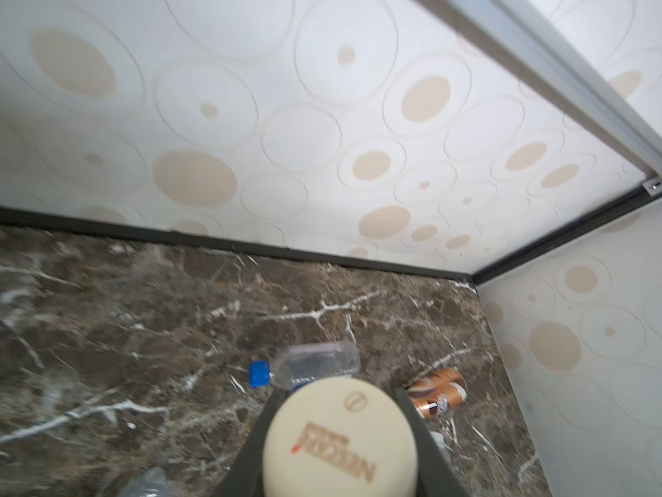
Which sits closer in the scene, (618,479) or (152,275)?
(152,275)

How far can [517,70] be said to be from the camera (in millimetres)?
310

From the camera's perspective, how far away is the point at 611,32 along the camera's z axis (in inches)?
11.15

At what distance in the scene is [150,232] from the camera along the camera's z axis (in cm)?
43.6

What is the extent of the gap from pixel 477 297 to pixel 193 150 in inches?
28.91

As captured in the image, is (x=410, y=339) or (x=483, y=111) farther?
(x=410, y=339)

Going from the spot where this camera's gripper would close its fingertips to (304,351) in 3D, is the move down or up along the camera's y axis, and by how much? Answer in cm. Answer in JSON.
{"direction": "down", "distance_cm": 8.6}

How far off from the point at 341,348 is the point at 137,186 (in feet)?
1.18

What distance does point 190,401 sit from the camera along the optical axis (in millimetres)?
353

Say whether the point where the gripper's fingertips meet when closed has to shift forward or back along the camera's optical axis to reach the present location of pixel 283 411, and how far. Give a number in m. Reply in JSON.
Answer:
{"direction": "back", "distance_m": 0.021}

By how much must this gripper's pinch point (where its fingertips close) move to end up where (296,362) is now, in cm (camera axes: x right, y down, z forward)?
(-4.9, 9.6, 29.0)

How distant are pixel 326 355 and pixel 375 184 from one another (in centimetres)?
26.0

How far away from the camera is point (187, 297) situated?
406 mm

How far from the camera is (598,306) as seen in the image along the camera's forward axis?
1.915ft

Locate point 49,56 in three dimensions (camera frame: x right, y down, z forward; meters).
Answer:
(-0.247, -0.157, 0.250)

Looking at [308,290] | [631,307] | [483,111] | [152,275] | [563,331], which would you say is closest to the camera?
[483,111]

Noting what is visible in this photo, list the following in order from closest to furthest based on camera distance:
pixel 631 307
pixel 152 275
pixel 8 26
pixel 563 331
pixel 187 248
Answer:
pixel 8 26 < pixel 152 275 < pixel 187 248 < pixel 631 307 < pixel 563 331

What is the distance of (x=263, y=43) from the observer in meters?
0.26

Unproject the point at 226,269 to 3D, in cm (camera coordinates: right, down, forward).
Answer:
(-16.9, 3.2, 45.3)

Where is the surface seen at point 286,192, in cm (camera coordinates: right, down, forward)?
(-6.9, -8.2, 43.8)

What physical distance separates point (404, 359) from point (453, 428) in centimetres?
14.7

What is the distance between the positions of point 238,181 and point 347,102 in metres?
0.19

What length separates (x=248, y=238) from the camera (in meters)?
0.51

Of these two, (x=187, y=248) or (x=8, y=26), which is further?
(x=187, y=248)

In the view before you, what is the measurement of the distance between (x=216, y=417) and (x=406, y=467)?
370 mm

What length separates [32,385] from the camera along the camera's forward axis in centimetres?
29.7

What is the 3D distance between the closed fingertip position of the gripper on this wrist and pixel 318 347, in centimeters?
32.8
